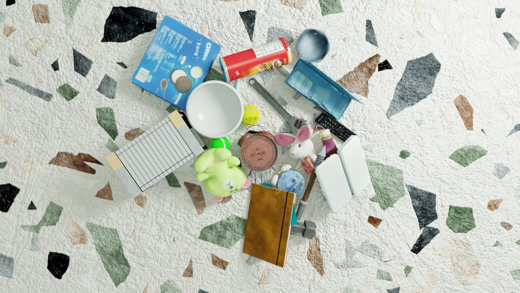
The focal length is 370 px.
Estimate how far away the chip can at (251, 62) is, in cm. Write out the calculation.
Edges: (221, 70), (290, 49)
Actual span across the view ≈ 22.4 cm
Span in pixels = √((290 − 221)² + (70 − 49)²) = 72 px
Depth = focal length × actual span / span in pixels = 370 × 22.4 / 72 = 115.1 cm
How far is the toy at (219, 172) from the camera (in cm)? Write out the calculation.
Edges: (207, 149), (231, 194)
Actual span across the view ≈ 15.9 cm
Span in pixels = √((231 − 207)² + (194 − 149)²) = 51 px
Depth = focal length × actual span / span in pixels = 370 × 15.9 / 51 = 115.4 cm
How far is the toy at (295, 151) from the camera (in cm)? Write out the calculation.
Edges: (307, 124), (307, 175)
Actual span across the view ≈ 16.3 cm
Span in pixels = 175 − 124 = 51 px
Depth = focal length × actual span / span in pixels = 370 × 16.3 / 51 = 118.3 cm
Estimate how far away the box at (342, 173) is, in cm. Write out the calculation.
Edges: (356, 135), (334, 212)
Actual span across the view ≈ 25.0 cm
Span in pixels = √((356 − 334)² + (212 − 135)²) = 80 px
Depth = focal length × actual span / span in pixels = 370 × 25.0 / 80 = 115.6 cm
